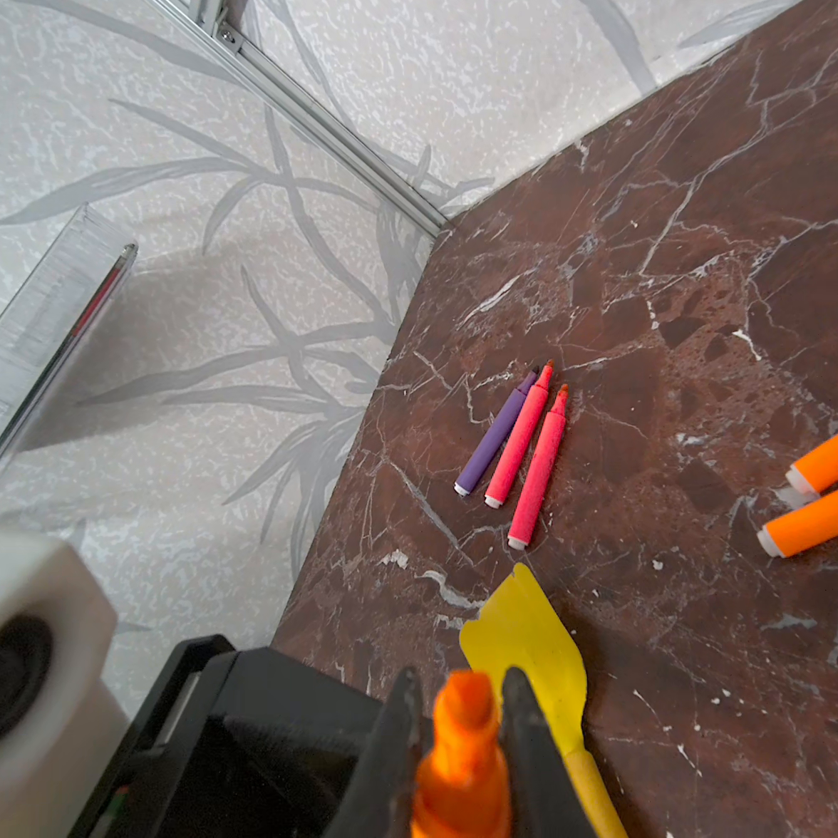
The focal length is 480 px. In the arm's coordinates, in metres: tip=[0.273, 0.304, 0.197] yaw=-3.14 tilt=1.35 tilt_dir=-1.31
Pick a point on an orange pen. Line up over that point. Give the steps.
Orange pen: pixel (463, 768)
Going straight down, the gripper lands at: (815, 790)
Offset right in the image ≈ 0.018 m (as if seen from straight overhead; perspective puts the point's pixel left of the landing spot)
Offset up in the image ≈ -0.015 m (as if seen from straight overhead; perspective puts the point's pixel above the landing spot)
Image right, in the arm's axes = (cos(yaw), sin(yaw)) = (cos(-3.14), sin(-3.14)) = (-1.000, -0.002)
Image up, in the arm's axes = (-sin(yaw), cos(yaw)) = (0.002, -1.000)
Move = offset right × image right + offset up × image up = 0.018 × (-1.000, -0.002) + (-0.015) × (0.002, -1.000) = (-0.018, 0.015) m
New position = tip + move = (0.273, 0.304) + (-0.018, 0.015) = (0.255, 0.319) m
Length of the move = √((-0.018)² + 0.015²) = 0.023 m
Lined up already (within 0.02 m)? 0.023 ≥ 0.02, so no
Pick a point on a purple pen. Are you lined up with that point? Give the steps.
Purple pen: pixel (495, 433)
Going straight down, the gripper lands at: (815, 790)
Offset right in the image ≈ -0.131 m
Offset up in the image ≈ 0.247 m
Image right, in the arm's axes = (cos(yaw), sin(yaw)) = (cos(-3.14), sin(-3.14)) = (-1.000, -0.002)
Image up, in the arm's axes = (-sin(yaw), cos(yaw)) = (0.002, -1.000)
Move = offset right × image right + offset up × image up = -0.131 × (-1.000, -0.002) + 0.247 × (0.002, -1.000) = (0.131, -0.247) m
New position = tip + move = (0.273, 0.304) + (0.131, -0.247) = (0.404, 0.057) m
Length of the move = √(0.131² + (-0.247)²) = 0.280 m
Lined up (within 0.02 m)? 0.280 ≥ 0.02, so no
